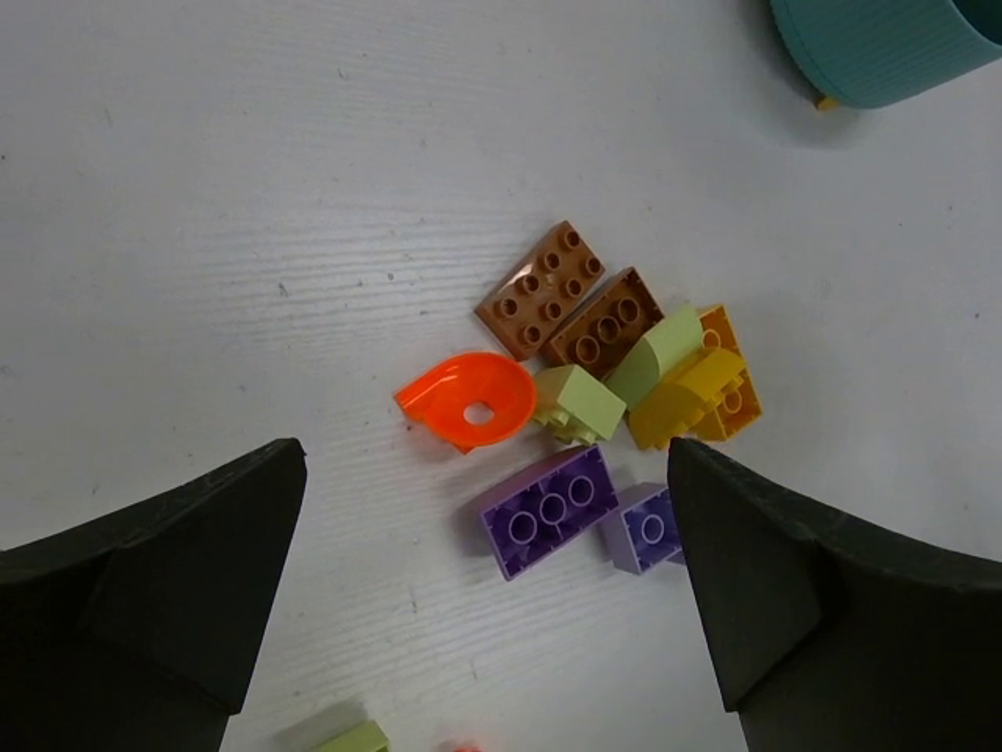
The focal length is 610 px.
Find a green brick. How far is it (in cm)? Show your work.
Position in the image: (575, 406)
Edge pixels: (535, 375), (611, 435)
Size in the image = sqrt((611 - 535)^2 + (435 - 375)^2) = 97 px
Physical size ≈ 4.3 cm
Depth = focal length * physical size / size in the image = 610 * 4.3 / 97 = 27.0 cm
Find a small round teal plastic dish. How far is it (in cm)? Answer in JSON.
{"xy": [868, 54], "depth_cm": 33.9}
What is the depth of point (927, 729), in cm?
6.4
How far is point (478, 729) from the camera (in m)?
0.258
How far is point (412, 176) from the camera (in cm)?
26.1
